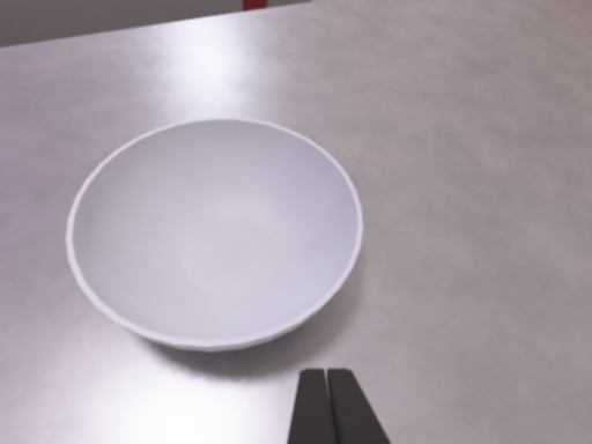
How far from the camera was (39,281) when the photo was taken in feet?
0.780

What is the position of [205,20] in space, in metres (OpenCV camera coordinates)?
(-0.139, -0.309, 0.509)

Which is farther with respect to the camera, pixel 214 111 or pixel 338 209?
pixel 214 111

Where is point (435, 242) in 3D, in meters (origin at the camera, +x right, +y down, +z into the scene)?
(0.124, 0.018, 0.295)

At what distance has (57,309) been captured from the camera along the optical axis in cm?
22.7

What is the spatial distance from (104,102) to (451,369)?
0.418m

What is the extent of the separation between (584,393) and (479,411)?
8.1 centimetres

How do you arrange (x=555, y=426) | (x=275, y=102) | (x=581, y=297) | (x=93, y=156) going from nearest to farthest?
(x=555, y=426)
(x=581, y=297)
(x=93, y=156)
(x=275, y=102)

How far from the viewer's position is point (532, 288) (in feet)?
0.905

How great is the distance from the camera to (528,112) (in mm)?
441

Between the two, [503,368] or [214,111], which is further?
[214,111]

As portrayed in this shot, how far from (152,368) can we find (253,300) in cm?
7.7

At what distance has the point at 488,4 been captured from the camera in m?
0.678

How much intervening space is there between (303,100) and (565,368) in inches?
14.03

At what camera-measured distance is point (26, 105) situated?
350 millimetres

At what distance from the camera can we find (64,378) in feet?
0.666

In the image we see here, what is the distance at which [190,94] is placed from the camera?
0.391 metres
